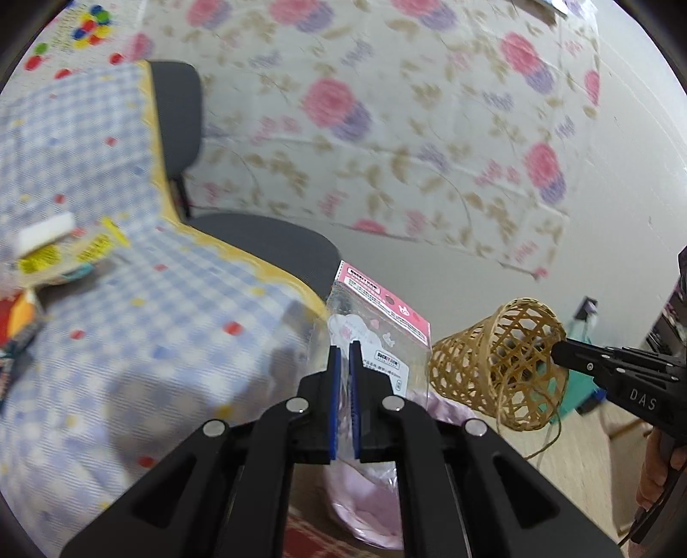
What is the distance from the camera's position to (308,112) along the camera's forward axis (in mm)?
465

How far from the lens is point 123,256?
305mm

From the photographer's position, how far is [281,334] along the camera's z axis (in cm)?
23.8

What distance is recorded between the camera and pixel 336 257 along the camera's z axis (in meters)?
0.367

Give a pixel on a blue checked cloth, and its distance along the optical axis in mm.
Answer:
(142,309), 216 mm

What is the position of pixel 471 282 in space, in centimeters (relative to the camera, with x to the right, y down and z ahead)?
(33.7, -1.9, 64.0)

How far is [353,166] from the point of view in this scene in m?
0.523

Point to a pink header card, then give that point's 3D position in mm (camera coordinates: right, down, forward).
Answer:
(388, 303), at (36, 11, 204)

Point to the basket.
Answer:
(494, 365)

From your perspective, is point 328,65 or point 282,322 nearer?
point 282,322

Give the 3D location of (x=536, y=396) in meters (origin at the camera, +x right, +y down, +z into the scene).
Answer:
(0.154, 0.085, 0.157)

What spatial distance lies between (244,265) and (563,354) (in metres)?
0.336

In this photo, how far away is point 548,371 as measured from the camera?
0.511 feet

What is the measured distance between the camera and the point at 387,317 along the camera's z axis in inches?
7.51

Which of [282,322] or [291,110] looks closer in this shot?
[282,322]

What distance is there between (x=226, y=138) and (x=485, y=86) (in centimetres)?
59.2

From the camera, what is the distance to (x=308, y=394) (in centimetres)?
8.8

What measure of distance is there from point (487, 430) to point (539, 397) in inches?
5.95

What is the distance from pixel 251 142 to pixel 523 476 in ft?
2.152

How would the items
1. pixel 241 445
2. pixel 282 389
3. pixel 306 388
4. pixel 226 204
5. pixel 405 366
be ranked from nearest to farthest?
1. pixel 241 445
2. pixel 306 388
3. pixel 405 366
4. pixel 282 389
5. pixel 226 204
